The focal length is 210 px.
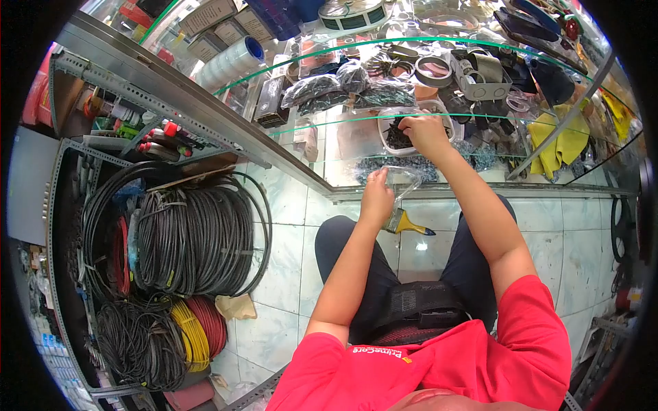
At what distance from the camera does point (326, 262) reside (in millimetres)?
471

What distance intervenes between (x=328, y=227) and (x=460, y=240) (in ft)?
0.977

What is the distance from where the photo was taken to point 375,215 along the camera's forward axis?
15.07 inches

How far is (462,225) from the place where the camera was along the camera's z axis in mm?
391

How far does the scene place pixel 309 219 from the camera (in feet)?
3.054

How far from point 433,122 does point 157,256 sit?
104.0 cm

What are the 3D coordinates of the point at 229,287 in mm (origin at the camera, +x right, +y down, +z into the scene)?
(-543, 405, 967)

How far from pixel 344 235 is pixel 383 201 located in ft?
0.428

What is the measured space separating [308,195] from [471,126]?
0.728m

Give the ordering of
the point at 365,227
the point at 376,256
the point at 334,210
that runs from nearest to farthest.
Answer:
1. the point at 365,227
2. the point at 376,256
3. the point at 334,210

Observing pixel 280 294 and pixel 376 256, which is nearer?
pixel 376 256

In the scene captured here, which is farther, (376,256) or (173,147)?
(173,147)

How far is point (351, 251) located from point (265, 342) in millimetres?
922

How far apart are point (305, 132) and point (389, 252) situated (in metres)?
0.531

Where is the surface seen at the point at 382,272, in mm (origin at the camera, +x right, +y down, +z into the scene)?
(112, 138, 447)

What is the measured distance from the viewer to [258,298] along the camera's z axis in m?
0.965

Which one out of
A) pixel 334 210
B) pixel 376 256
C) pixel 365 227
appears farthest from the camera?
pixel 334 210

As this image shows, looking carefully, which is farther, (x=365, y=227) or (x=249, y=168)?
(x=249, y=168)

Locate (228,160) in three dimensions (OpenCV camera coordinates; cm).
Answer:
(-62.9, -30.4, 114.3)

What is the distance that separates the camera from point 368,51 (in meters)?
0.321

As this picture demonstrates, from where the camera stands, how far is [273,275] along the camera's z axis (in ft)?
3.121

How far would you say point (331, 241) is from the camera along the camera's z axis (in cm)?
47.1

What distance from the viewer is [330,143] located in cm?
77.8
